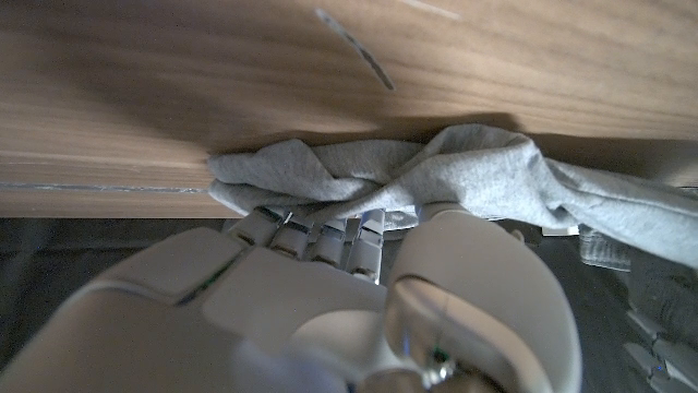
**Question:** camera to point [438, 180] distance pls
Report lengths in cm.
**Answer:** ~9 centimeters

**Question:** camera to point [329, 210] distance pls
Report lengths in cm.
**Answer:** ~11 centimeters

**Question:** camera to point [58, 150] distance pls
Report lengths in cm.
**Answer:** ~11 centimeters

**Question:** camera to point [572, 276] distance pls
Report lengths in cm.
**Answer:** ~71 centimeters

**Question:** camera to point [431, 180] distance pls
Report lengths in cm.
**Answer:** ~9 centimeters

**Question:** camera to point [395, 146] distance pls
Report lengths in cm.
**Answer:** ~10 centimeters

